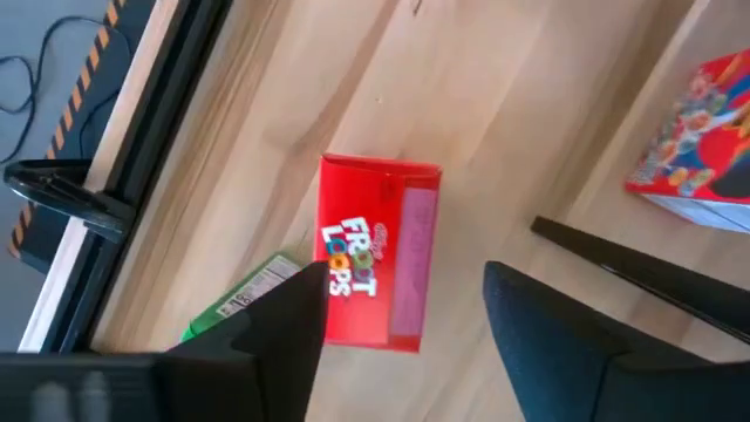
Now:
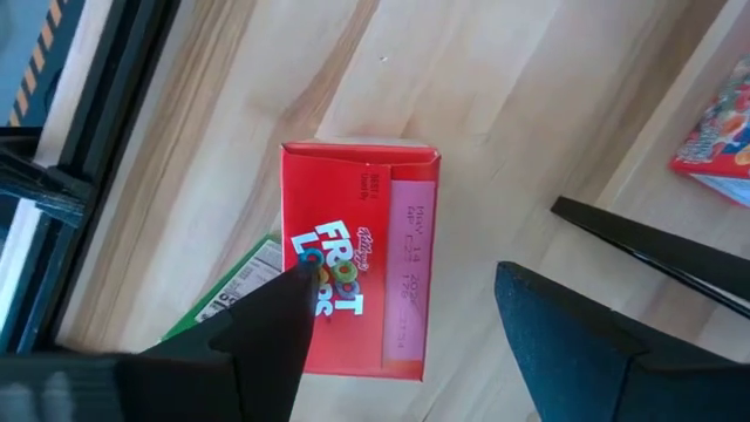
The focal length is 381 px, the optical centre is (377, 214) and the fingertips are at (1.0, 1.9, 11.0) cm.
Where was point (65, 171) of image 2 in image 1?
[109, 195]
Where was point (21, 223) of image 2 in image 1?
[70, 238]
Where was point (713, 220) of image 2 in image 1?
[667, 236]
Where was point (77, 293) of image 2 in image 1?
[113, 300]
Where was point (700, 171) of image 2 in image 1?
[645, 192]
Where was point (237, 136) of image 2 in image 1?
[253, 166]
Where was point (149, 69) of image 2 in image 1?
[182, 110]
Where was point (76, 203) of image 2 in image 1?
[117, 222]
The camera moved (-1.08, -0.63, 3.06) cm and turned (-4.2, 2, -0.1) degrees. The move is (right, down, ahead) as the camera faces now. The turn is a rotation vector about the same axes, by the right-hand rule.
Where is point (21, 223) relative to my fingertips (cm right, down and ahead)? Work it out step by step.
Match in image 1: (70, 238)
Lens distortion: small
Corrected for the turn = (70, 238) rotated by (4.2, -2, 0.1) degrees = (48, 210)
Shift in x = 48 − 21 = 27 px
Pixels from centre = 48 − 377 = -329 px
Depth = (focal length × move right − pixels from centre × move ahead) ÷ shift = (381 × (-1.08) − (-329) × 3.06) ÷ 27 = (-411.48 − (-1006.74)) ÷ 27 = 595.26 ÷ 27 = 22.0 cm
Right of the camera ≈ -20.8 cm
Down from the camera ≈ 0.5 cm
From the fingertips = (right, down, depth) − fingertips = (-20.8, 0.5, 22.0) − (1.0, 1.9, 11.0) = (-21.8, -1.4, 11.0) cm
Between the fingers? no
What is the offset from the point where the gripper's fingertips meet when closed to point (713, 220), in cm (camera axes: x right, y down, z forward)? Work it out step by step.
Match in image 1: (667, 236)
Lens distortion: small
Corrected for the turn = (667, 236) rotated by (4.2, -2, 0.1) degrees = (646, 208)
Shift in x = 646 − 713 = -67 px
Pixels from centre = 646 − 377 = 269 px
Depth = (focal length × move right − pixels from centre × move ahead) ÷ shift = (381 × (-1.08) − 269 × 3.06) ÷ (-67) = (-411.48 − 823.14) ÷ (-67) = -1234.62 ÷ (-67) = 18.4 cm
Right of the camera ≈ 16.5 cm
Down from the camera ≈ 0.3 cm
From the fingertips = (right, down, depth) − fingertips = (16.5, 0.3, 18.4) − (1.0, 1.9, 11.0) = (15.5, -1.6, 7.4) cm
Between the fingers? no
